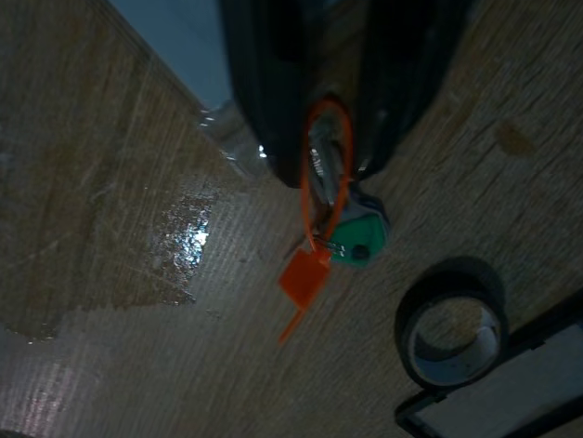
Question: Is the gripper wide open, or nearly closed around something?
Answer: Nearly closed around something

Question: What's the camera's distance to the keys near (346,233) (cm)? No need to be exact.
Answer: ~13 centimetres.

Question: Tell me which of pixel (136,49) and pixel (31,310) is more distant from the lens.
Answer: Pixel (31,310).

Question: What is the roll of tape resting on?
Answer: A wooden surface

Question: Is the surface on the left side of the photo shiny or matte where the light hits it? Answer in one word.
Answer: Shiny

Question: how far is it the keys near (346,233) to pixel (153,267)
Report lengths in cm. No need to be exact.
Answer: ~8 centimetres.

